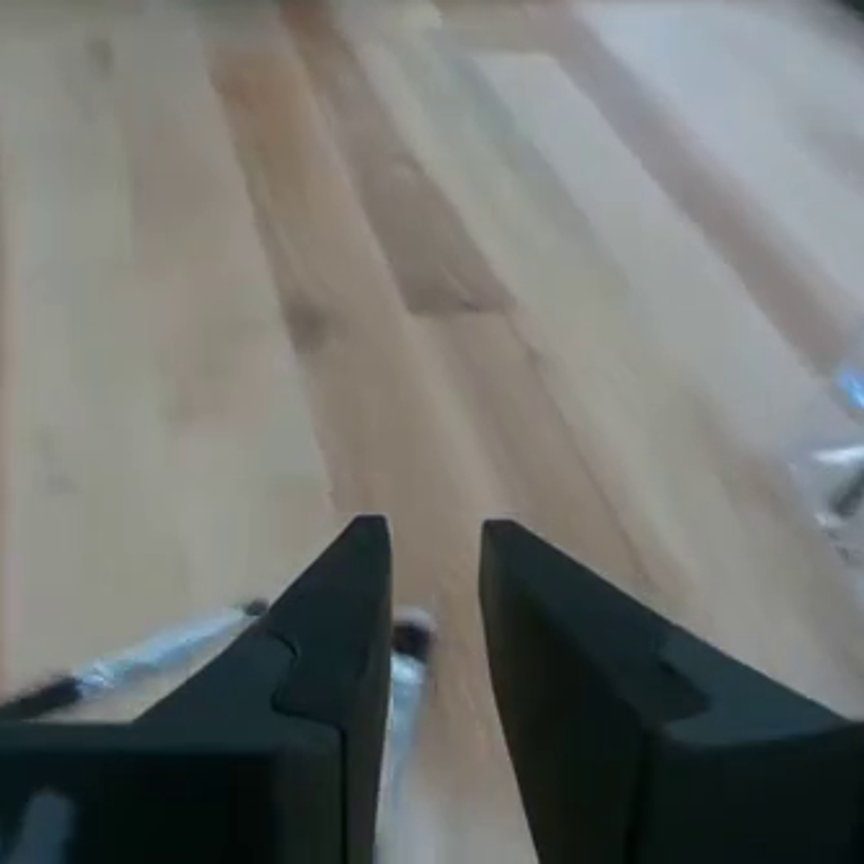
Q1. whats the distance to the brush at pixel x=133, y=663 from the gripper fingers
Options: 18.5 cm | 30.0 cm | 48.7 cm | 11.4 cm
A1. 11.4 cm

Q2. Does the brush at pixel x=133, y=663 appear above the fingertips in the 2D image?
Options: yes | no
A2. no

